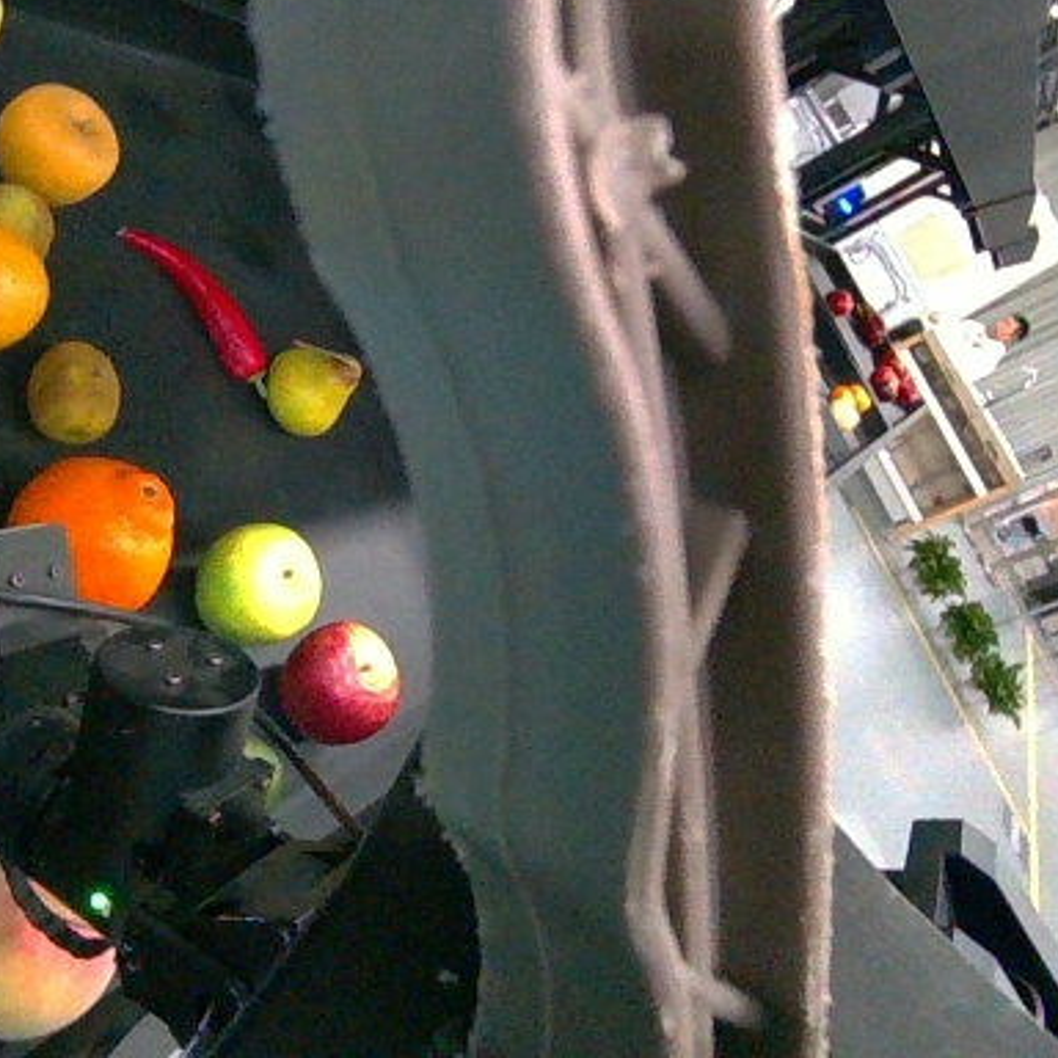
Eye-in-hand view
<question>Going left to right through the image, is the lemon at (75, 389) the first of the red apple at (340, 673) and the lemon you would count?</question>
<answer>yes</answer>
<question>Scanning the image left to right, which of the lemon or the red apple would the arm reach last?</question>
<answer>the red apple</answer>
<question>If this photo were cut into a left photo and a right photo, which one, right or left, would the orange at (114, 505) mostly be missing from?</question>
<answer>right</answer>
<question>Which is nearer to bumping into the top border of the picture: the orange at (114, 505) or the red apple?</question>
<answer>the orange</answer>
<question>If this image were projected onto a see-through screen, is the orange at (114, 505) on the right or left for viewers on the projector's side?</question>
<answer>left</answer>
